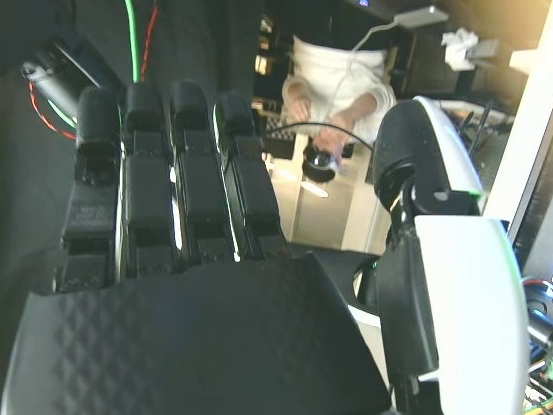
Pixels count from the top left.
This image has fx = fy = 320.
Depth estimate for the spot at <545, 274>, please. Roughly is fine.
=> Estimated at 34 cm.
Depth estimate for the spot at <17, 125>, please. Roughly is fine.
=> Estimated at 49 cm.
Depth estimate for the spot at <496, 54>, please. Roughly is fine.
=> Estimated at 95 cm.
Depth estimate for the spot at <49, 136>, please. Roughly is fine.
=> Estimated at 54 cm.
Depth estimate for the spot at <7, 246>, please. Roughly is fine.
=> Estimated at 51 cm.
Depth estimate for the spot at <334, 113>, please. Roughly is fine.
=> Estimated at 149 cm.
